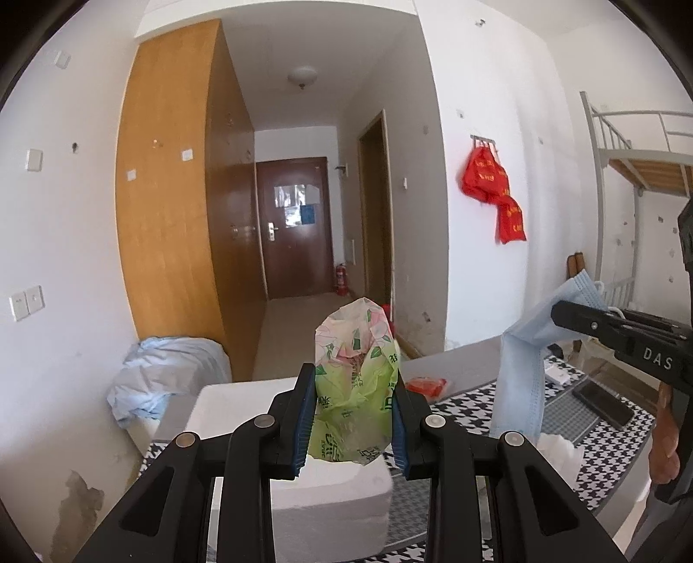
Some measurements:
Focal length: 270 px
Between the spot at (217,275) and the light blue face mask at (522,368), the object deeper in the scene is the spot at (217,275).
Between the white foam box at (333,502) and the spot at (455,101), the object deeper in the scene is the spot at (455,101).
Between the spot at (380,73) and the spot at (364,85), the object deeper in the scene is the spot at (364,85).
